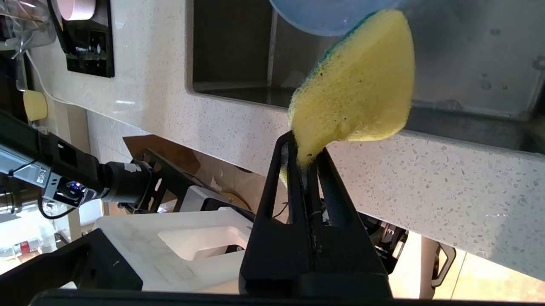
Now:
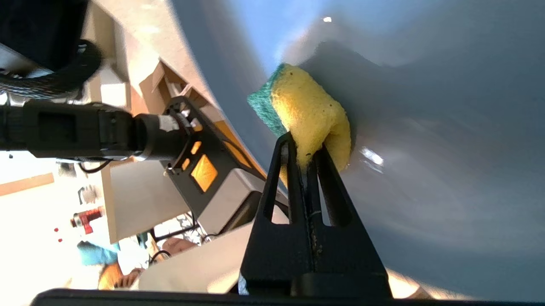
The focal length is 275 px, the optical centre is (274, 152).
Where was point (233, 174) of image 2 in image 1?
[189, 191]
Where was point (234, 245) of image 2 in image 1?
[185, 217]
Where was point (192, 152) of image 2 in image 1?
[155, 189]
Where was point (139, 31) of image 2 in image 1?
[106, 109]
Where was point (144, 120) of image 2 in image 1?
[110, 166]
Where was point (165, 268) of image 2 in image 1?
[123, 217]
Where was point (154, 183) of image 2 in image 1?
hidden
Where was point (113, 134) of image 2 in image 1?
[84, 173]
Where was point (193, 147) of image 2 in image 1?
[156, 184]
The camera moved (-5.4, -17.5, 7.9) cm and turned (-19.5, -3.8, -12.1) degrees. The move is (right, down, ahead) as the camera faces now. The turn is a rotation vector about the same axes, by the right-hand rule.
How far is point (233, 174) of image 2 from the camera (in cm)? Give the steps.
In image 1: (189, 191)
Lens distortion: small
With the camera's turn undone = (189, 191) rotated by (19.5, 3.8, 12.1) degrees = (211, 80)
Shift in y = 80 - 174 = -94 px
Pixels from centre = 80 - 152 = -72 px
Depth = (focal length * move down - pixels from centre * move ahead) / shift = (275 * (-17.5) - (-72) * 7.9) / (-94) = (-4812.5 - (-568.8)) / (-94) = -4243.7 / (-94) = 45.1 cm
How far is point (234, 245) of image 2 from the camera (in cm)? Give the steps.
In image 1: (185, 217)
Lens distortion: small
With the camera's turn undone = (185, 217) rotated by (19.5, 3.8, 12.1) degrees = (204, 105)
Shift in y = 105 - 245 = -140 px
Pixels from centre = 105 - 152 = -47 px
Depth = (focal length * move down - pixels from centre * move ahead) / shift = (275 * (-17.5) - (-47) * 7.9) / (-140) = (-4812.5 - (-371.3)) / (-140) = -4441.2 / (-140) = 31.7 cm
